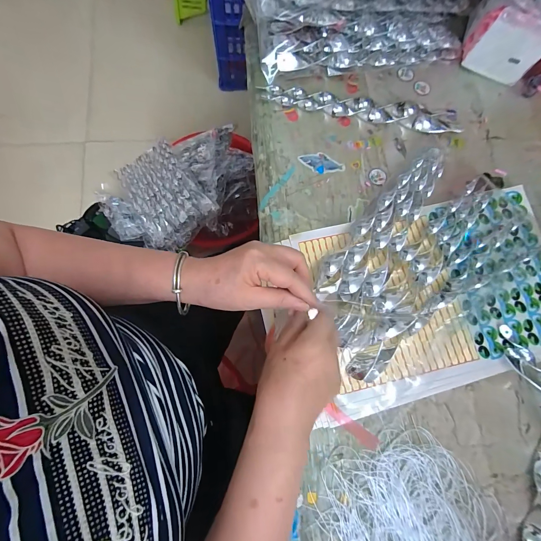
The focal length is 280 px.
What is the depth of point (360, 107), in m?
0.396
